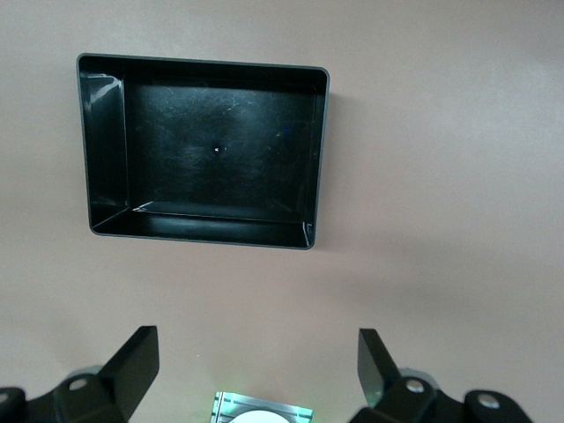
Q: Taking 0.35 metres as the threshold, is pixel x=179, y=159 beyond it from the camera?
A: yes
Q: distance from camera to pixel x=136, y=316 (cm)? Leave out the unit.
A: 62.1
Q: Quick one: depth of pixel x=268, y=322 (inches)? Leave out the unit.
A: 24.1
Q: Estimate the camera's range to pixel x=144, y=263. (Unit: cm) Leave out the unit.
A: 59.6
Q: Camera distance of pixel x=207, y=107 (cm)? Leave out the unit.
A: 53.0
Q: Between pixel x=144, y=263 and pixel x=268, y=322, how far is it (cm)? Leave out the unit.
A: 24.3
